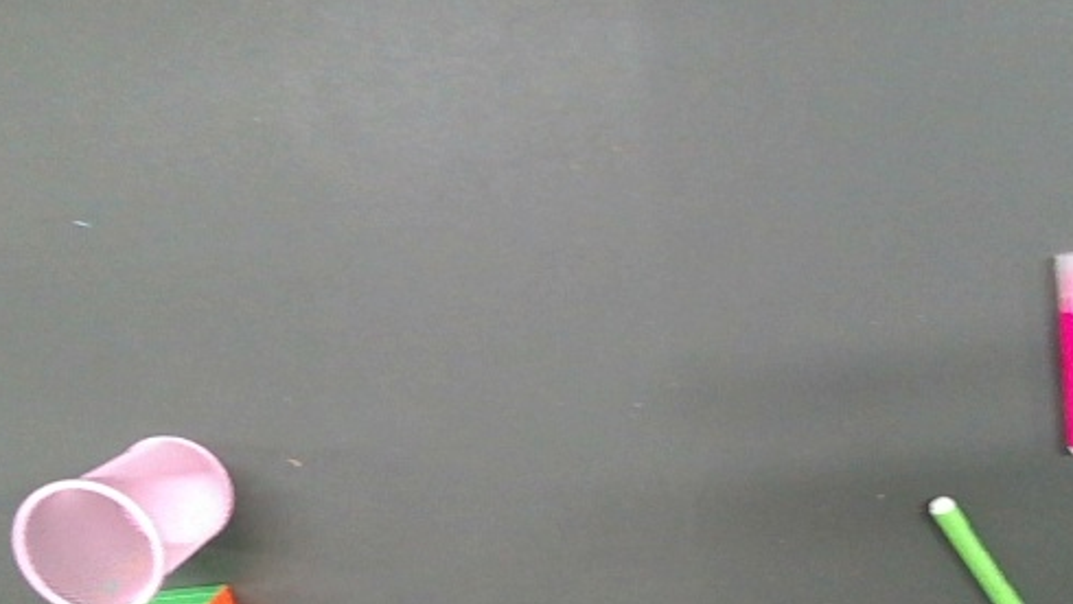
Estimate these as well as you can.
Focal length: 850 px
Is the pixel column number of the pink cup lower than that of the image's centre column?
Yes.
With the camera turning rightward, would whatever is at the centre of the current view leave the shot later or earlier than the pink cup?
Later.
